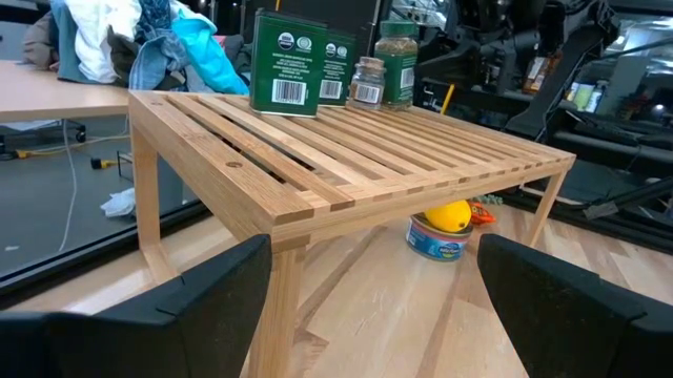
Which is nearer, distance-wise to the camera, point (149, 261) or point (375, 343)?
point (375, 343)

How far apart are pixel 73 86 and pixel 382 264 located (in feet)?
3.965

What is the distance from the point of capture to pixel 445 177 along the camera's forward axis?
21.8 cm

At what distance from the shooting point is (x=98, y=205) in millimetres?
1980

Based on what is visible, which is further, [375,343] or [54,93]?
[54,93]

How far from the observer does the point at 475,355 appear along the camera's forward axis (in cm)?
30.4

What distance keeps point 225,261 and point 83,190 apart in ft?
8.401

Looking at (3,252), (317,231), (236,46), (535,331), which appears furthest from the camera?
(3,252)

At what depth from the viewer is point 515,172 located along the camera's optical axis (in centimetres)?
28.7

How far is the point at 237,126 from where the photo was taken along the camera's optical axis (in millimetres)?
244

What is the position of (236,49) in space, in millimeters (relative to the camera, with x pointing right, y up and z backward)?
(-401, 558, -1318)

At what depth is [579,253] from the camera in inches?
20.94

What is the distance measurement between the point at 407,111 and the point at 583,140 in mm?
799

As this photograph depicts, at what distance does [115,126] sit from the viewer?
324.5cm

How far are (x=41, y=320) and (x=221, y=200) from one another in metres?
0.138

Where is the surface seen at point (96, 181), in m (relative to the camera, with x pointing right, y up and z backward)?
(-1.618, 0.078, -2.244)

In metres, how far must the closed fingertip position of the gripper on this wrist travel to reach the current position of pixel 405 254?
0.348

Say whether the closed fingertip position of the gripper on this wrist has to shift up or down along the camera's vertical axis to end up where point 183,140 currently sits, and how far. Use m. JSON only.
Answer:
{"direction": "up", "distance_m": 0.050}

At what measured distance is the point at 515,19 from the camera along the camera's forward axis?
455mm

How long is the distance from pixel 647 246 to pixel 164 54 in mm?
1360

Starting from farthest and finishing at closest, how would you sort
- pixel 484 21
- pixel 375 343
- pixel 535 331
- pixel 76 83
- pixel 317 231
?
pixel 76 83
pixel 484 21
pixel 375 343
pixel 317 231
pixel 535 331

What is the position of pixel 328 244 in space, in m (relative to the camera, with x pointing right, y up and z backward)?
(-0.013, -0.066, -0.436)

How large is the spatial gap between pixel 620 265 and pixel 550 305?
0.599 meters

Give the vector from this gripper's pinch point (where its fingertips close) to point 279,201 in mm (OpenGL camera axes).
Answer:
(-36, 16, -37)

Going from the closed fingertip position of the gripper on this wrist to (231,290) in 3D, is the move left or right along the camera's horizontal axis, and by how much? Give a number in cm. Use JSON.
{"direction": "left", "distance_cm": 3.4}

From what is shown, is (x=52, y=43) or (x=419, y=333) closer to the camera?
(x=419, y=333)

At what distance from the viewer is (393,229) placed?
50.2 centimetres
